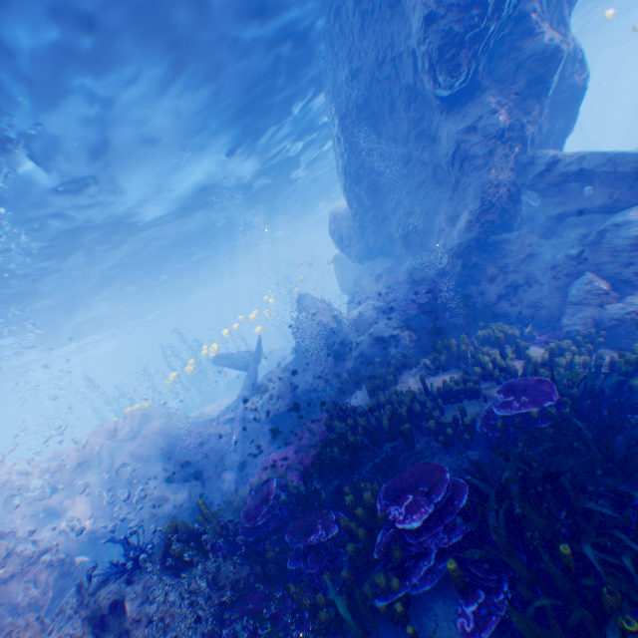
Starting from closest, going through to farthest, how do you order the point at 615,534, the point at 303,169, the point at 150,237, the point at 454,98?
the point at 615,534, the point at 454,98, the point at 150,237, the point at 303,169

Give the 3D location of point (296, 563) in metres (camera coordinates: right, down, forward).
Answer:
(-0.32, 3.53, 4.60)

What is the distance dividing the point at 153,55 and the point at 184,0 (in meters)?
1.62

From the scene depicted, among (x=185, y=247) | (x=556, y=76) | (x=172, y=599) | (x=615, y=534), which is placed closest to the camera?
(x=615, y=534)

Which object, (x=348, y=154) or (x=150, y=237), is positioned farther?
(x=150, y=237)

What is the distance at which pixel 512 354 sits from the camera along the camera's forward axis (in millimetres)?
7578

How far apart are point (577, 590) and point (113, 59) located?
13.2 m

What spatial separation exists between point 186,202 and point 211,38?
1014 cm

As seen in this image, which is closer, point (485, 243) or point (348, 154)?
point (485, 243)

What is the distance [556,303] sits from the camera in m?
9.15

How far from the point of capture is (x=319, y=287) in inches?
1957

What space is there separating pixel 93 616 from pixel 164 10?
38.3 ft

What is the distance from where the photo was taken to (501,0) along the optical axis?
7480 mm

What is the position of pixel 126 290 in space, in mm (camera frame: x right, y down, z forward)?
(-16960, -2498, 28047)

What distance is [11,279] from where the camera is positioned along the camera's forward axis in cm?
1573

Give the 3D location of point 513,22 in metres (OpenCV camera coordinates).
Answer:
(5.10, -7.76, 8.35)

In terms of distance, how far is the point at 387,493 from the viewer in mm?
4152

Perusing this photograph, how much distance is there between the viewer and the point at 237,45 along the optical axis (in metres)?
9.66

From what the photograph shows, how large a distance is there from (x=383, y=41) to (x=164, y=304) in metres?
42.6

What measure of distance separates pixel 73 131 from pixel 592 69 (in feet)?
229

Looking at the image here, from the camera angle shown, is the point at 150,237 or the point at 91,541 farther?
the point at 150,237

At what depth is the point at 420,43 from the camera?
7.90 m

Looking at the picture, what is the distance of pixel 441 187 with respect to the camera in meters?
11.5
